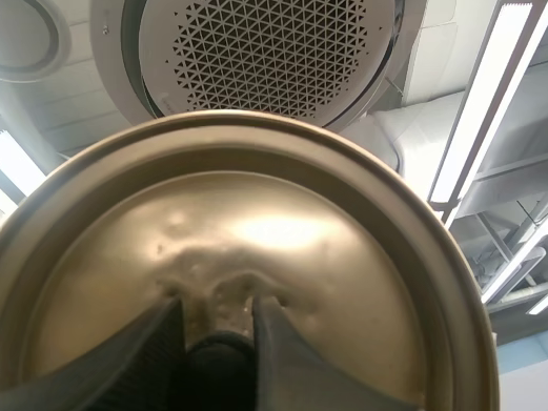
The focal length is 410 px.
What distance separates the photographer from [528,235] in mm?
2611

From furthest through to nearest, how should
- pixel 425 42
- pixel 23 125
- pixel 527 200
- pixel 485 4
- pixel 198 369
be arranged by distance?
pixel 527 200, pixel 485 4, pixel 23 125, pixel 425 42, pixel 198 369

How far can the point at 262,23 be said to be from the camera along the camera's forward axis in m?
1.020

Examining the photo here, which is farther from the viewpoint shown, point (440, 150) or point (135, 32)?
point (440, 150)

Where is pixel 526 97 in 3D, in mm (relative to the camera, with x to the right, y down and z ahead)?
(1090, -469, 1788)

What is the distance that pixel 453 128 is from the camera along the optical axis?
1537 millimetres

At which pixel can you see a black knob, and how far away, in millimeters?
[215, 391], 113 millimeters

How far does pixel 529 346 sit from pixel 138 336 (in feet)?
14.006

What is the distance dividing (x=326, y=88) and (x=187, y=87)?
16.40 inches

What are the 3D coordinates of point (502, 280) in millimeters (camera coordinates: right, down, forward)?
(1651, 542, 2984)

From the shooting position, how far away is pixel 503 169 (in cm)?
190.4

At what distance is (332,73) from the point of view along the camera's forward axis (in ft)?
3.963

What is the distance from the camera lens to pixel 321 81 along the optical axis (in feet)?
3.998

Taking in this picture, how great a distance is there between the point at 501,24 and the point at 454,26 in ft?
0.424

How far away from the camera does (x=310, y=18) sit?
104.1cm

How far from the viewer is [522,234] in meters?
2.730

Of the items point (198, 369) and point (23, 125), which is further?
point (23, 125)

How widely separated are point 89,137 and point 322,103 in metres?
1.414
